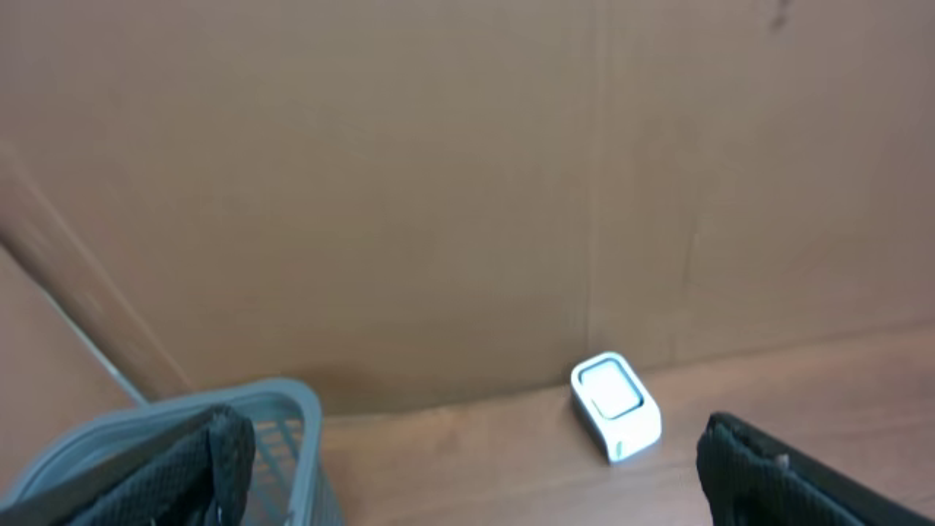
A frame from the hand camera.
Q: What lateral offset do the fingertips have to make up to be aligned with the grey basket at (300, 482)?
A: That's 14.6 centimetres to the left.
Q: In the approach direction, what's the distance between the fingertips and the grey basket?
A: 21.4 centimetres more.
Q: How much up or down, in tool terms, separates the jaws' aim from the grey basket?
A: 27.9 centimetres down relative to the gripper axis.
